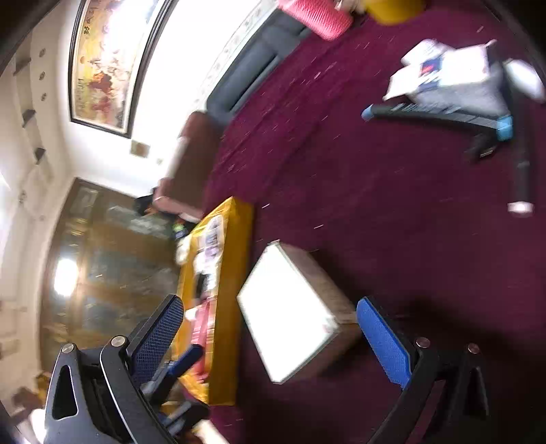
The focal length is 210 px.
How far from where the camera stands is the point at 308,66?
0.314 meters

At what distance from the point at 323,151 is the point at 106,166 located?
3332mm

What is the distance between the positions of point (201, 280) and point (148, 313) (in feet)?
9.643

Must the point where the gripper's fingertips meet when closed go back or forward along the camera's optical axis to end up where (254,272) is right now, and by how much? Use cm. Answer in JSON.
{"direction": "forward", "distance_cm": 6.8}

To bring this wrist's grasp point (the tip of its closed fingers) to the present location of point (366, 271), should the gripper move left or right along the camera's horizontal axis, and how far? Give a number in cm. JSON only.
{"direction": "right", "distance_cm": 7.3}

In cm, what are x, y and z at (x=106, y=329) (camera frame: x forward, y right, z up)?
(203.1, -226.7, -128.9)

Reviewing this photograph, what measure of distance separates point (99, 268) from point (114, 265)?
24.7 cm

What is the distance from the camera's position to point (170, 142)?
2.040m

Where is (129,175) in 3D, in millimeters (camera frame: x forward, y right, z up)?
(2530, -2095, 905)

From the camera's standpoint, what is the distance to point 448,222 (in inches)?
3.90

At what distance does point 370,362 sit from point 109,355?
0.155 meters

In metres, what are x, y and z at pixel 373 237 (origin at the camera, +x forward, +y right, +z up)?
(0.149, 0.081, -0.001)

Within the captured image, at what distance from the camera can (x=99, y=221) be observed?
2413 mm

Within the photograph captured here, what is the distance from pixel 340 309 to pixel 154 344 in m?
0.114

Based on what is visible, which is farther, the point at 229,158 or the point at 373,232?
the point at 229,158

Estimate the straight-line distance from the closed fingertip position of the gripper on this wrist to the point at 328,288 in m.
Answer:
0.049

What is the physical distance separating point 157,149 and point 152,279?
186.2 centimetres

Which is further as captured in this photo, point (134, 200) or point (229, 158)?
point (134, 200)

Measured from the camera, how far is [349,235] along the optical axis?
0.558 ft

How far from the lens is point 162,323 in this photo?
0.083 metres

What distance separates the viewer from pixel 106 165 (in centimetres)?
225.3

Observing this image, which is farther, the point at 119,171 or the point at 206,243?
the point at 119,171

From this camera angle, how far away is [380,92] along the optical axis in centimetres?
16.4

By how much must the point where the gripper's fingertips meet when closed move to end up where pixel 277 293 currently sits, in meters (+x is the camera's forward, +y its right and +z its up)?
(0.034, 0.005, -0.010)

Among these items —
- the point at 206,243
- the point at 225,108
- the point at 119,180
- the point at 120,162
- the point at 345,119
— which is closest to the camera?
the point at 345,119

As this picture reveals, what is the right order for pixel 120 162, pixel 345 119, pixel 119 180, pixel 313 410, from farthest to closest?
pixel 119 180, pixel 120 162, pixel 345 119, pixel 313 410

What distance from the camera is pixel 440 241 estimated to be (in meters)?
0.103
